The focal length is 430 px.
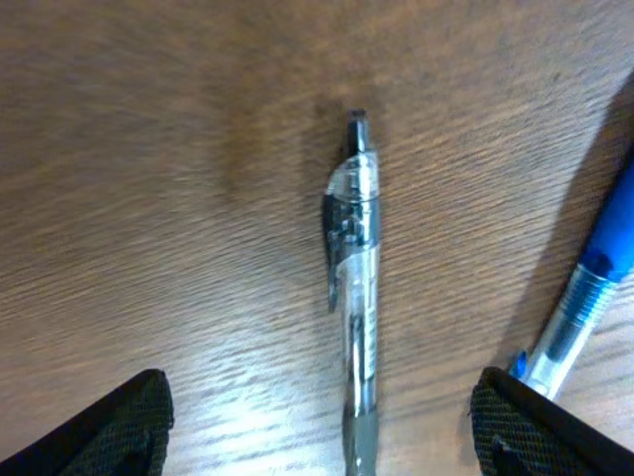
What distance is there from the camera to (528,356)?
130 mm

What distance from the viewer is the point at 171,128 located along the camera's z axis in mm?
108

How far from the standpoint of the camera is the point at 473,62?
97 millimetres

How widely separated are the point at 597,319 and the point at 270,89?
0.347ft

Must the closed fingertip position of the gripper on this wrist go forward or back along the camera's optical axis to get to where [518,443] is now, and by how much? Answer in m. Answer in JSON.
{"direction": "back", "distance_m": 0.022}

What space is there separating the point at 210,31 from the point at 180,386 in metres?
0.109

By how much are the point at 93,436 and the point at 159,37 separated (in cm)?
8.3

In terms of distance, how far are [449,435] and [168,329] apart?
102 mm

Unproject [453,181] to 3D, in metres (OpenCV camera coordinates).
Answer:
(0.035, -0.014, 0.109)

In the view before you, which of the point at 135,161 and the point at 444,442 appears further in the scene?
the point at 444,442

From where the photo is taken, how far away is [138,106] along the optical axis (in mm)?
106

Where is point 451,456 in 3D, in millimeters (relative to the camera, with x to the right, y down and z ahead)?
(48, 79, 152)

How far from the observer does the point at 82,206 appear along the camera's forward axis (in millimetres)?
118

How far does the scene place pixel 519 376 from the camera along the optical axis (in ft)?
0.419

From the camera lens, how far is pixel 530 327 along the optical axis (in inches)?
4.97

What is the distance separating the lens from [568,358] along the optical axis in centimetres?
12.1

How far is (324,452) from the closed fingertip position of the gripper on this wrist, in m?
0.073

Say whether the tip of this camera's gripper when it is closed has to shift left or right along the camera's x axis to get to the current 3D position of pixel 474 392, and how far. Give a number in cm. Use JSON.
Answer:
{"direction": "right", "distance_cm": 3.4}

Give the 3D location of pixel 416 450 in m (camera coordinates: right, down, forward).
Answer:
(0.036, 0.076, 0.151)

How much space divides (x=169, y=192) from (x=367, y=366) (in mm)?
76

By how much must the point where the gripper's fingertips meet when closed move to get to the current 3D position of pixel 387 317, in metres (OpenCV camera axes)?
(0.020, -0.010, 0.033)

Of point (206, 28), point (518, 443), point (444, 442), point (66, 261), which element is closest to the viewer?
point (518, 443)

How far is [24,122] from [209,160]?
47mm

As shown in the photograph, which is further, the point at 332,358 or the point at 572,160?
the point at 332,358

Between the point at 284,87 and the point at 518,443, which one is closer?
the point at 518,443

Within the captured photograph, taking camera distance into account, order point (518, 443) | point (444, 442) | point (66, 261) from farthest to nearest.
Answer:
point (444, 442) → point (66, 261) → point (518, 443)

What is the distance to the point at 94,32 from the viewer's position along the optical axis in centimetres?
9.9
